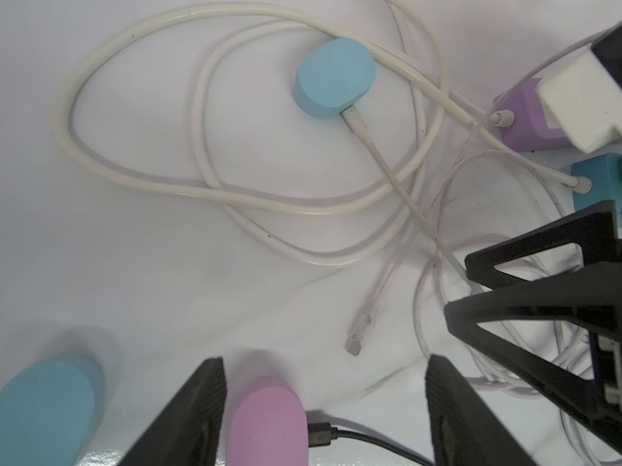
What left/right and up/down correction puts the pink case near (x=267, y=433) dead ahead of the jaws?
Answer: Left by 1.2 in, then down by 3.6 in
The pink case near (x=267, y=433): still ahead of the fingertips after they advance 3.2 in in the direction they face?
Answer: No
